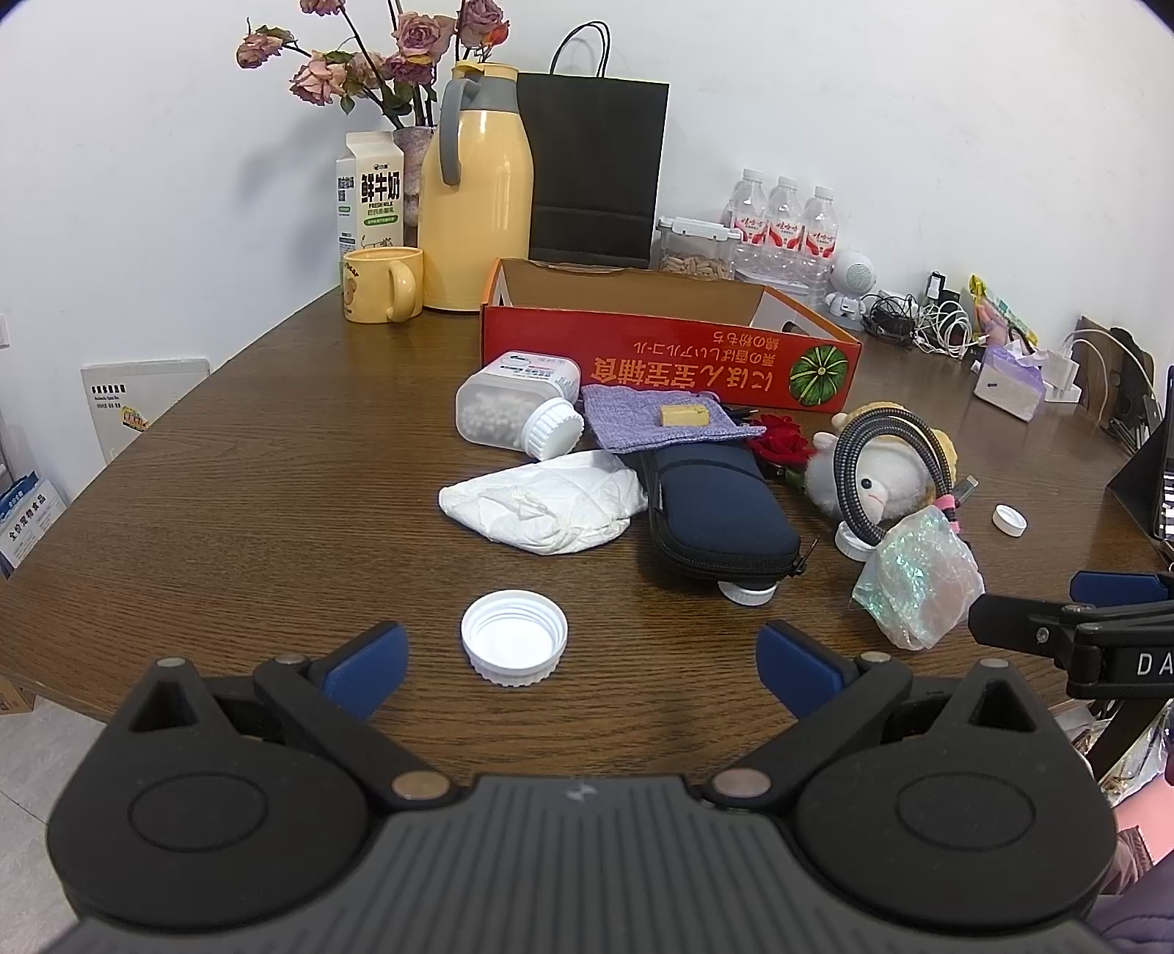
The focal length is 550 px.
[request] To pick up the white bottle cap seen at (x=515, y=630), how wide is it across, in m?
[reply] Looks like 0.041 m.
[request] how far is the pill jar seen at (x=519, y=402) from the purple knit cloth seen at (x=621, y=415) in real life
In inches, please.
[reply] Looks like 3.1 in.
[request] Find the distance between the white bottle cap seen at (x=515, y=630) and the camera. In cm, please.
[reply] 20.9 cm, roughly.
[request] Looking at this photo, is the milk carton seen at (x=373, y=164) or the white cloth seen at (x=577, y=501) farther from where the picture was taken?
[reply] The milk carton lies farther out.
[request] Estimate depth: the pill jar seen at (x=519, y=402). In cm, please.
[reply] Maybe 33.0 cm.
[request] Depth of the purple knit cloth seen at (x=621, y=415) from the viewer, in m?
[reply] Its depth is about 0.376 m.
